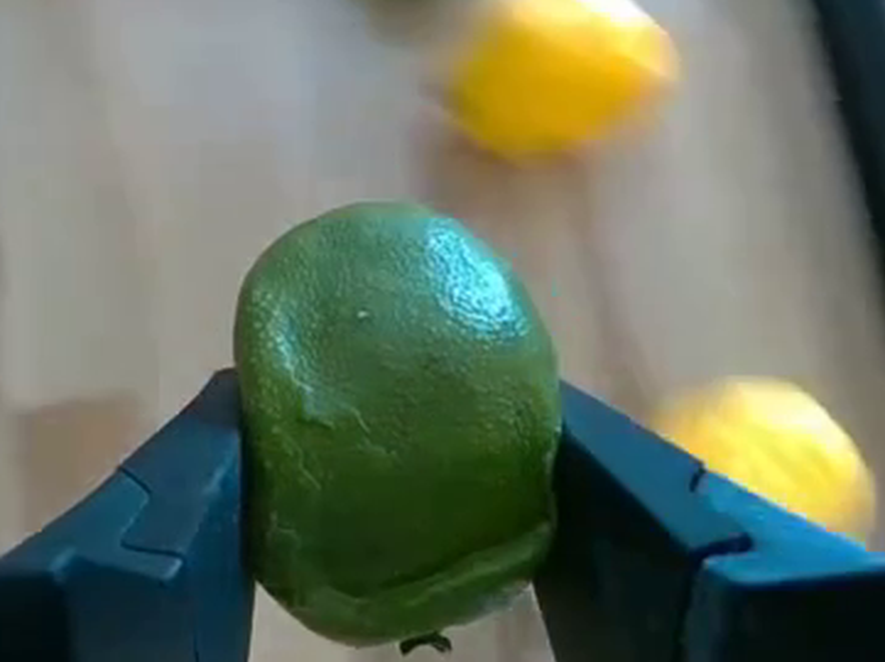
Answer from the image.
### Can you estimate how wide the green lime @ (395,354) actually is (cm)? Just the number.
3.3

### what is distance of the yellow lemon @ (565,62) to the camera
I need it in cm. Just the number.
21.6

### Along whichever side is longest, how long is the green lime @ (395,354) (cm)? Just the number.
4.8

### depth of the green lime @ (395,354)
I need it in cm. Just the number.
8.4

